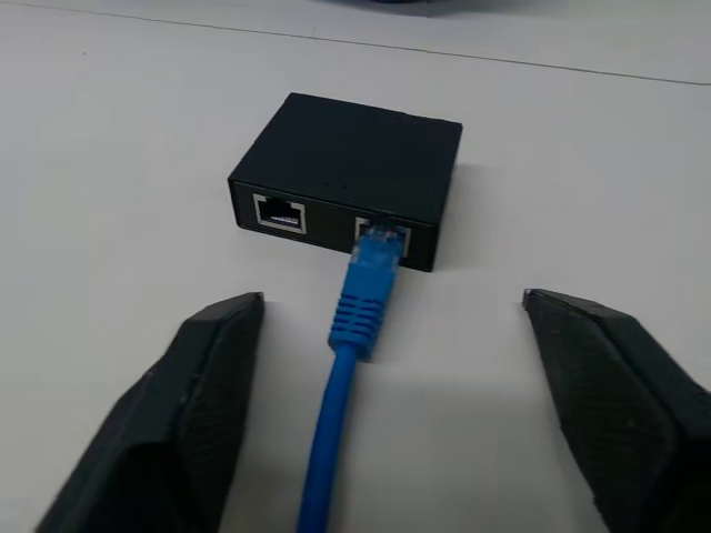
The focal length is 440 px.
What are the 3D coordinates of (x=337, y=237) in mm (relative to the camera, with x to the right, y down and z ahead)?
(-3, -8, 115)

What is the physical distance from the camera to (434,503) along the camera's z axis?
0.263 ft

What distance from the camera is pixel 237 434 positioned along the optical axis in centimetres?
7.4

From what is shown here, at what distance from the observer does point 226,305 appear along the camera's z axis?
83 mm

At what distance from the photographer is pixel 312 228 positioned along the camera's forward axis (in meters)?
0.115

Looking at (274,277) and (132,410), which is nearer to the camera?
(132,410)

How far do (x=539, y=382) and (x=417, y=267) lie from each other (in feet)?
0.130

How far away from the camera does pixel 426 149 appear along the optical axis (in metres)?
0.120

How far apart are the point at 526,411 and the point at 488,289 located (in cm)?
3.3

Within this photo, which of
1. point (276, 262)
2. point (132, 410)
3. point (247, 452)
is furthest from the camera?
point (276, 262)

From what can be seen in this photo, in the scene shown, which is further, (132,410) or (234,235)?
(234,235)

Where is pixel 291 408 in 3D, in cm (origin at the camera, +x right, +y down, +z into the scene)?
(-1.2, 2.9, 9.1)

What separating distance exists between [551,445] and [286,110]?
0.362 ft

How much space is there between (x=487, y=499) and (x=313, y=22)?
0.755 feet

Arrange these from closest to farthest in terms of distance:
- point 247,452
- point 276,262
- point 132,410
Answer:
point 132,410 < point 247,452 < point 276,262

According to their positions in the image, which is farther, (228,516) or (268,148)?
(268,148)

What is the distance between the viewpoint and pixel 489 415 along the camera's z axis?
0.091m

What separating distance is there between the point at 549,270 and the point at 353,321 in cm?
5.8

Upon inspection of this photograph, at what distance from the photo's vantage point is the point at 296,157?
117 mm

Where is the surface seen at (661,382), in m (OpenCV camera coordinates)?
(0.044, 0.016, 0.061)

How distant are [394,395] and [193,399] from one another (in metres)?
0.046

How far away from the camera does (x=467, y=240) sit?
123 mm

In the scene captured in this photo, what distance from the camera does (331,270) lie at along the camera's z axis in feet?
0.379
